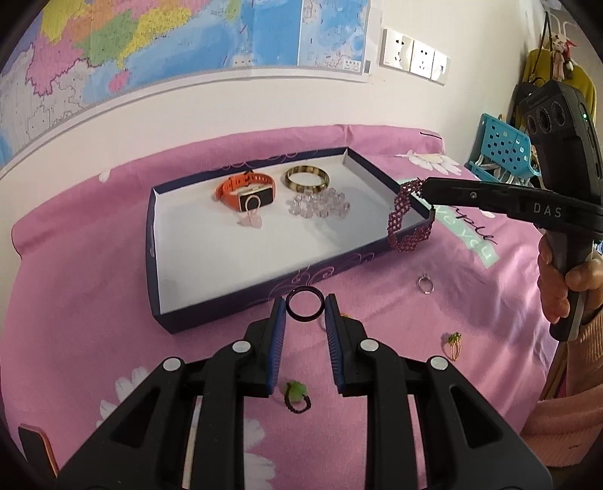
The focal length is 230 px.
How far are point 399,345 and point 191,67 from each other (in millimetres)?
411

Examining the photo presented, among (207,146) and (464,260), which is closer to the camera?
(464,260)

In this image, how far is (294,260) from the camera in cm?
21.7

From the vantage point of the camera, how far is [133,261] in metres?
0.198

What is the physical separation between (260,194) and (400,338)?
0.671 ft

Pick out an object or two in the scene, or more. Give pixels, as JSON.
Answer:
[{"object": "thin black ring", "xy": [304, 303]}, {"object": "dangling maroon beaded bracelet", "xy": [405, 222]}, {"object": "pink cloth", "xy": [75, 302]}]

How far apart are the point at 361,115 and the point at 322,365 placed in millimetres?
448

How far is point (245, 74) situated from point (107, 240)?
11.86 inches

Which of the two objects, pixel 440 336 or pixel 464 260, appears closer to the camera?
pixel 440 336

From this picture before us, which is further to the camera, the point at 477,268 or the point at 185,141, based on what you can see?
the point at 185,141

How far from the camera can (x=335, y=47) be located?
0.289m

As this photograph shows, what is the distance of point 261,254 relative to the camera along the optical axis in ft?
0.715

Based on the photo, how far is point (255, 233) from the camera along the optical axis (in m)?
0.236

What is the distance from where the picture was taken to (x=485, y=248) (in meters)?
0.250

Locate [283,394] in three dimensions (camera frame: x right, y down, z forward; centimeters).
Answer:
(-1.4, 10.3, 13.4)

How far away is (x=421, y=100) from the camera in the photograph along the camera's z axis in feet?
1.446

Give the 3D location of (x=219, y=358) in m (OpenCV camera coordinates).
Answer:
(-0.030, 0.040, 0.070)

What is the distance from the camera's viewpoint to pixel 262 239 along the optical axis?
0.760 ft
